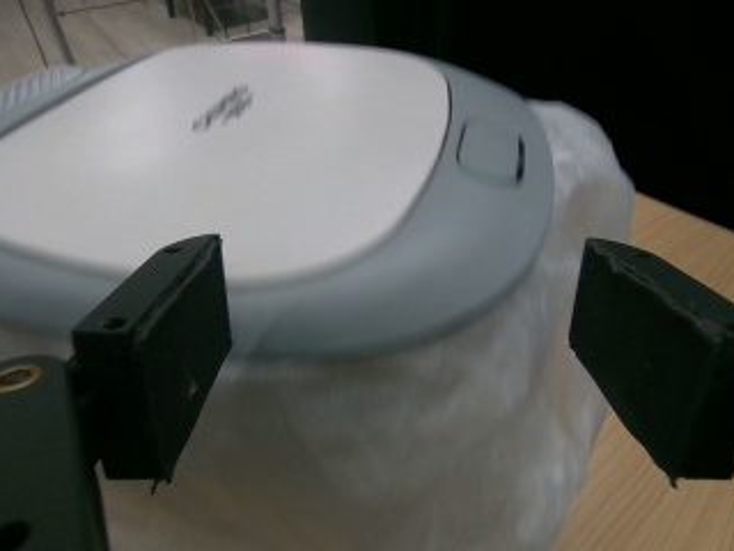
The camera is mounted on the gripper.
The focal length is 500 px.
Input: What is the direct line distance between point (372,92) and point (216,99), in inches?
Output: roughly 2.3 in
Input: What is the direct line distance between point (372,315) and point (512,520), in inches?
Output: roughly 3.5 in
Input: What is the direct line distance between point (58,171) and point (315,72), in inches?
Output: roughly 4.0 in
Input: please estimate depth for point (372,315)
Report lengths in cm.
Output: 11.1 cm.
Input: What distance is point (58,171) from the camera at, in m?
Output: Depth: 0.150 m.
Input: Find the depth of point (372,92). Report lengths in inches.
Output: 7.4 in or so.
